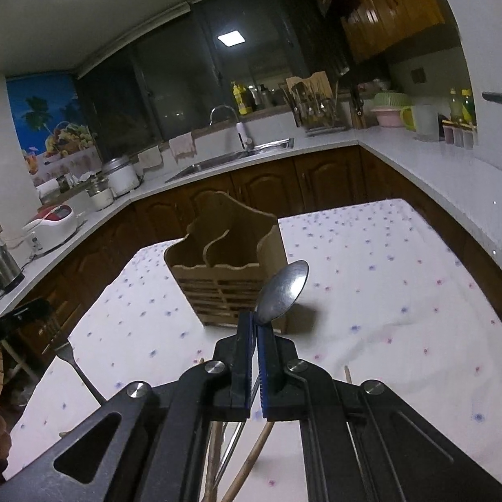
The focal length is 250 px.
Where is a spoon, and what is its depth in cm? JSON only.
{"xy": [283, 288], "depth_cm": 11.9}
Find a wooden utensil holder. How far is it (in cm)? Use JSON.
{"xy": [224, 266], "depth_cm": 29.3}
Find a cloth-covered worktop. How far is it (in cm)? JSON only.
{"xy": [388, 298], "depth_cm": 30.8}
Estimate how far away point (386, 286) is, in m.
0.329
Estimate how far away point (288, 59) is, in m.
1.459
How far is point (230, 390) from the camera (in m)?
0.073
